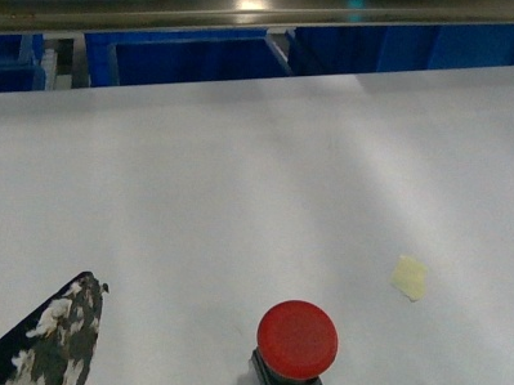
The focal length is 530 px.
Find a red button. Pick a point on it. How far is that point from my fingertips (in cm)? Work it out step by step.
Where the fingertips would meet: pixel (322, 289), depth ≈ 10.0 cm
Red button: pixel (295, 332), depth ≈ 24.3 cm
Ahead = object depth − fingertip depth = 24.3 − 10.0 = 14.3 cm
Right of the fingertips ≈ 0.0 cm
Down from the fingertips ≈ 5.2 cm
Straight-line distance = √(ahead² + right² + down²) = √(14.3² + 0.0² + 5.2²) = 15.2 cm
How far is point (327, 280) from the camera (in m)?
0.353
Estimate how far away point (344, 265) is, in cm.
36.4
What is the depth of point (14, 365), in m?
0.073
